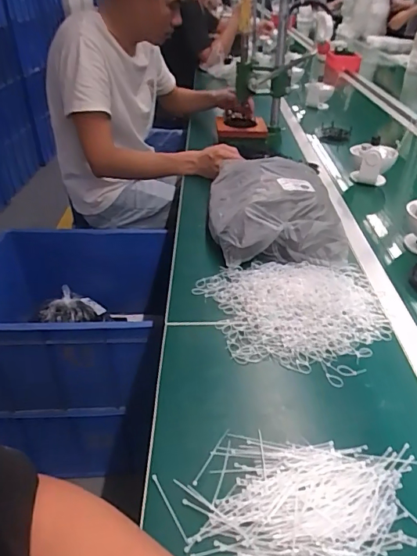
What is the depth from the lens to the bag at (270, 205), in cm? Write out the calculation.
Edges: (208, 225), (342, 226)
Physical span across the view: about 27.6 cm
Span in the image = sqrt((342 - 208)^2 + (226 - 225)^2) = 134 px
Focal length: about 430 px
Distance from the camera = focal length * physical span / span in the image = 430 * 27.6 / 134 = 88.6 cm
